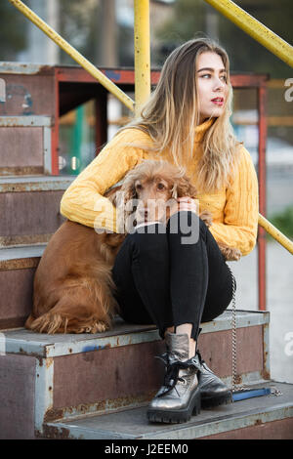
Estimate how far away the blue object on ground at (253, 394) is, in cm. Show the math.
Opposite edges: (232, 397), (270, 390)
Physical size ~ 13.1 cm
Apparent size = sqrt((270 - 232)**2 + (397 - 390)**2) = 39 px
Focal length ~ 1600 px
Distance = focal length * physical size / apparent size = 1600 * 13.1 / 39 = 537.4 cm
